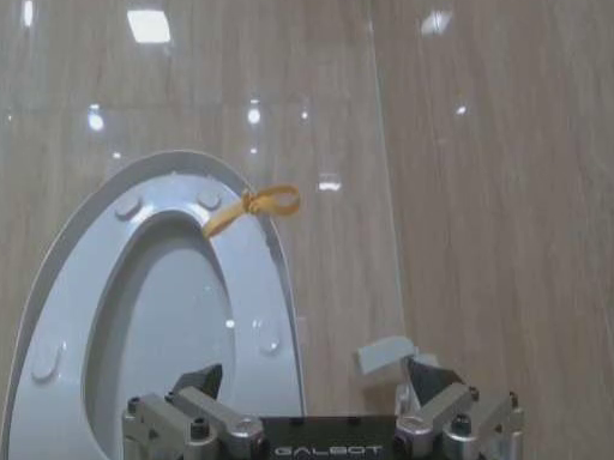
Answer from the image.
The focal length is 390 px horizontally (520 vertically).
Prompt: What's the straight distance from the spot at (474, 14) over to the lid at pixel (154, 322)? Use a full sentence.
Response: The straight-line distance between the spot at (474, 14) and the lid at pixel (154, 322) is 59.7 centimeters.

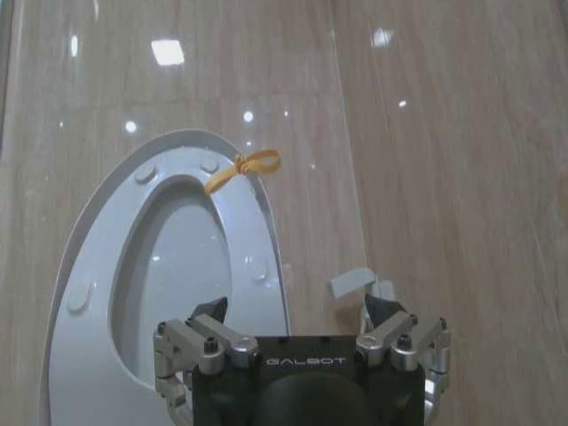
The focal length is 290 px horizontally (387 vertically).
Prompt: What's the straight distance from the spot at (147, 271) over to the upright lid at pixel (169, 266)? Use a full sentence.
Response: The straight-line distance between the spot at (147, 271) and the upright lid at pixel (169, 266) is 4.1 centimeters.

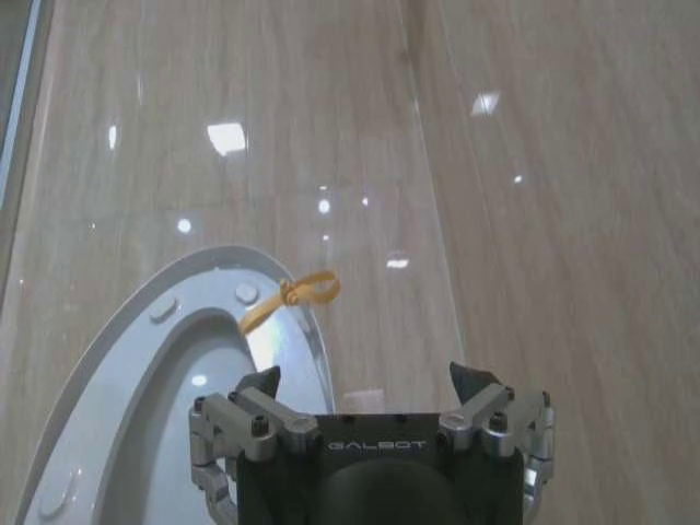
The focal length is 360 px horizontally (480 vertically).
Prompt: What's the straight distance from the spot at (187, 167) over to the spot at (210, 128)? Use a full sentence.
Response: The straight-line distance between the spot at (187, 167) and the spot at (210, 128) is 10.6 centimeters.

